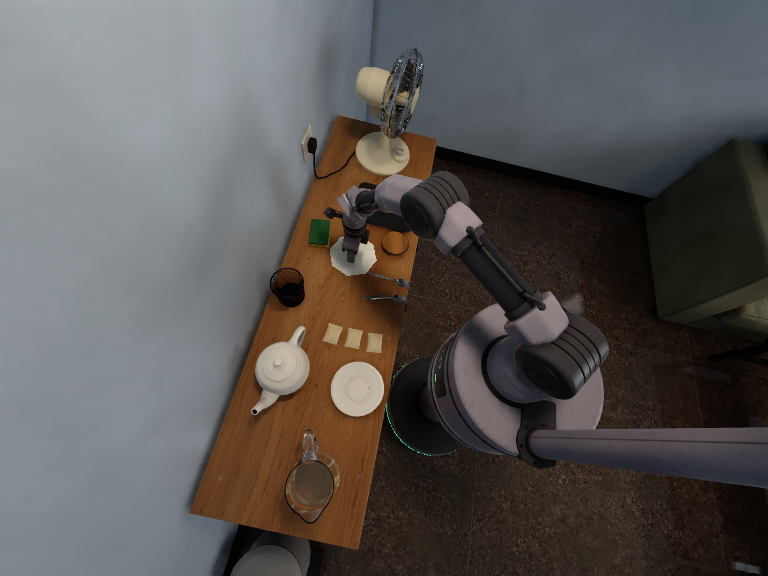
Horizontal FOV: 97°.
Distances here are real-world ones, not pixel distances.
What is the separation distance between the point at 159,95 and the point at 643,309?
2565 millimetres

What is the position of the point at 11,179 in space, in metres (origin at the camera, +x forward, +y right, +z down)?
(0.297, -0.325, -0.095)

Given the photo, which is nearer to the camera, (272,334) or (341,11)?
(272,334)

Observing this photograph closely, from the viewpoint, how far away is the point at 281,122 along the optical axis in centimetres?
86.2

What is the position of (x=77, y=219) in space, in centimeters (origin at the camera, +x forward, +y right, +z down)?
(36.8, -33.1, -7.4)

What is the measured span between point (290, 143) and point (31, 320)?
76.4 centimetres

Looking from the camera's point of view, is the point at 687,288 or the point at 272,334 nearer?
the point at 272,334

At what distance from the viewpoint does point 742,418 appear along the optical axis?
6.269 ft

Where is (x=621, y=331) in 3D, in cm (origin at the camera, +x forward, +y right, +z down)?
(204.1, 142.3, 26.1)

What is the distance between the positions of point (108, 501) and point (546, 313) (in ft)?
2.459

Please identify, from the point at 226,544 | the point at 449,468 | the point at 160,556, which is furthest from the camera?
the point at 449,468

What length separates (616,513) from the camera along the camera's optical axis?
65.11 inches

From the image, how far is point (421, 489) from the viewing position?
160.4 centimetres

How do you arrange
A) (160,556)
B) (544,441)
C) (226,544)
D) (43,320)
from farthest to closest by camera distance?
(226,544), (160,556), (544,441), (43,320)

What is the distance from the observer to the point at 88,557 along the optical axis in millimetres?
515

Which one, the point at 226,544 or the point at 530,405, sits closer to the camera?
the point at 530,405

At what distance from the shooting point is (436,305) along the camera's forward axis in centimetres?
197.7

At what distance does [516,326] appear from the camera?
563 mm

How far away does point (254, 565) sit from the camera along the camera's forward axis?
3.707 feet

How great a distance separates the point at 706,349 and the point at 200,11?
2.815 meters

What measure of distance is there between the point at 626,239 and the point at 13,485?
9.448 feet

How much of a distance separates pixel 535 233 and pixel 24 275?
2.377m

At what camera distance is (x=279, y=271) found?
1.093 meters
